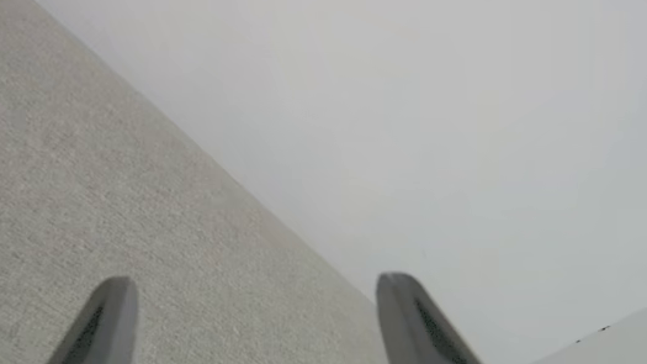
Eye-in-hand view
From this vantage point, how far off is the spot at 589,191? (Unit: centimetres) 66.5
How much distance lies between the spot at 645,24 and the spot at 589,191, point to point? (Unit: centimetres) 18.0
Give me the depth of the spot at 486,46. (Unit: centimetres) 56.6
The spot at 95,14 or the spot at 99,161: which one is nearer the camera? spot at 99,161
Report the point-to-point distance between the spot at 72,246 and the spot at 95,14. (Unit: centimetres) 32.8
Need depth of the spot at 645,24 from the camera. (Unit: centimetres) 56.7
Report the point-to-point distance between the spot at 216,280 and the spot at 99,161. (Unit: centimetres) 8.8
